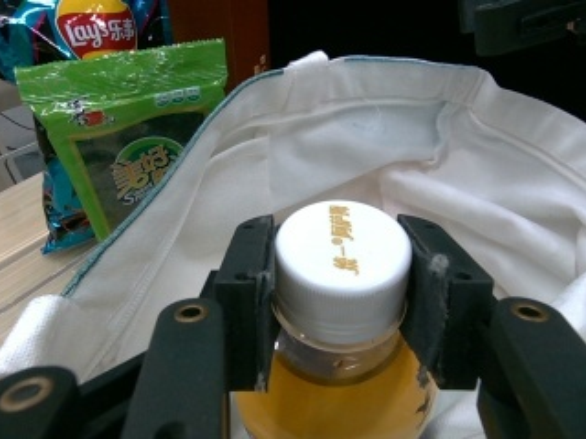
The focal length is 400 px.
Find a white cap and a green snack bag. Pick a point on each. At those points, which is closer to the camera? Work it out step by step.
White cap: at (343, 247), depth ≈ 8.6 cm
Green snack bag: at (121, 105), depth ≈ 23.1 cm
Comparison: 8.6 < 23.1
Answer: white cap
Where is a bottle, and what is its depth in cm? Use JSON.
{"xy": [350, 388], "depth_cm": 8.9}
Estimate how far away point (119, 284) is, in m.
0.133
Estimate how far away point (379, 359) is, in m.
0.090
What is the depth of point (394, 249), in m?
0.086
